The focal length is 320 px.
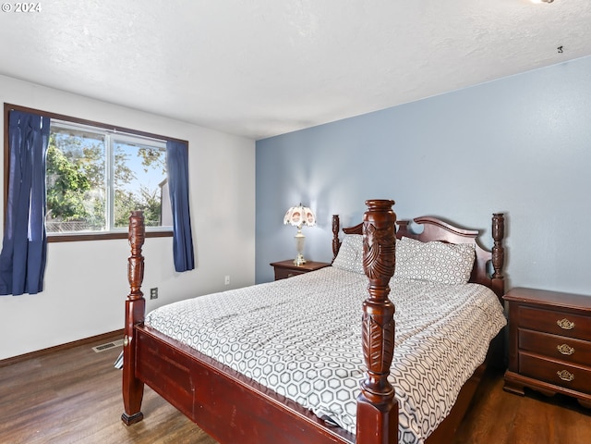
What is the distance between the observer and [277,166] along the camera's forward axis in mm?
4301

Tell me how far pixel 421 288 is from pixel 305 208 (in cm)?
167

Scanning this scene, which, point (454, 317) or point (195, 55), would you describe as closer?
point (454, 317)

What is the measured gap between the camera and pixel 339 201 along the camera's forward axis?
144 inches

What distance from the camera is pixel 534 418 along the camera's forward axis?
6.17 feet

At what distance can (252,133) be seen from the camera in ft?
13.8

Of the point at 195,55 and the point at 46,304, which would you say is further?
the point at 46,304

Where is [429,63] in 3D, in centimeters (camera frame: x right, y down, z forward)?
(99, -117, 233)

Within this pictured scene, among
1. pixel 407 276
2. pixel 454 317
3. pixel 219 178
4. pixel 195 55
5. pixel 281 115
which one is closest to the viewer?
pixel 454 317

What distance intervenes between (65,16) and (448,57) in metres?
2.43

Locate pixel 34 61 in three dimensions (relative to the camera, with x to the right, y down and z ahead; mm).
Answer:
(-1872, -1150, 2266)

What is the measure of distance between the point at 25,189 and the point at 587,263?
4.35m

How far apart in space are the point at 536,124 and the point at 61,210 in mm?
4078

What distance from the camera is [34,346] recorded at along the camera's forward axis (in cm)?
268

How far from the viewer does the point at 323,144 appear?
379cm

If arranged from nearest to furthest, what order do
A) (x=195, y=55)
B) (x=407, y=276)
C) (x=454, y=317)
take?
1. (x=454, y=317)
2. (x=195, y=55)
3. (x=407, y=276)

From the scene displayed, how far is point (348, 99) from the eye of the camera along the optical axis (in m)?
3.02

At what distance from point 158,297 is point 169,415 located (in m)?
1.82

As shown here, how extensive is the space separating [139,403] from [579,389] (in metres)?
2.66

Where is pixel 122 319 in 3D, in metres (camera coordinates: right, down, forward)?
(-1.76, 0.99, 3.20)

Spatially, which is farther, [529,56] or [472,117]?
[472,117]

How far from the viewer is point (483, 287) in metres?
2.46

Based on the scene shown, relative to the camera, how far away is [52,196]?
2.80 metres
